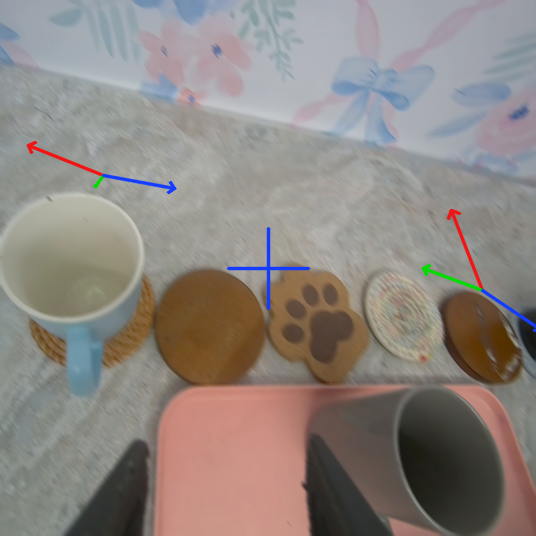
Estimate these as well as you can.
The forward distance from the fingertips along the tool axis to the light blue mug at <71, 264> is 17cm.
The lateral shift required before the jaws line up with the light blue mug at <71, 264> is 12cm to the left.
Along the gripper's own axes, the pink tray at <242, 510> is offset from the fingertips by 2cm to the right, 18cm down and 8cm forward.
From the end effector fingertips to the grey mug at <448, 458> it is 22cm.
